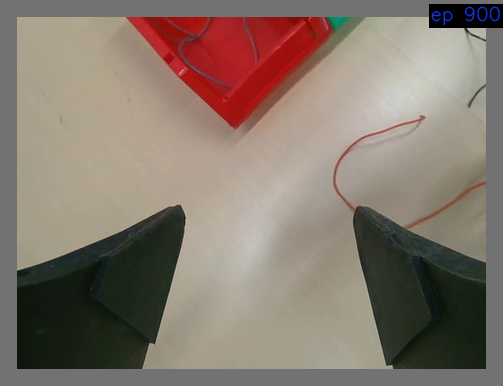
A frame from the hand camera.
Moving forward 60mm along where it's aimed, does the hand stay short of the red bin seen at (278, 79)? Yes
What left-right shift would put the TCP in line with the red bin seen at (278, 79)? Right: 5mm
